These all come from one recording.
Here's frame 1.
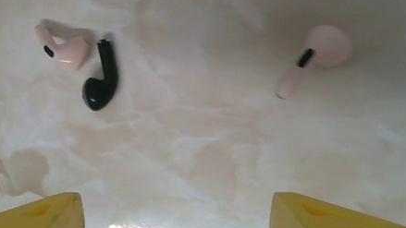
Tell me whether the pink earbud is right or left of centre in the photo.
left
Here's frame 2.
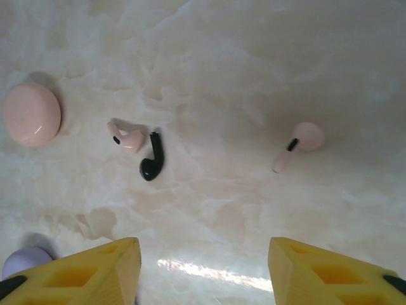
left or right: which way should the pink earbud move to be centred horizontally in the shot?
right
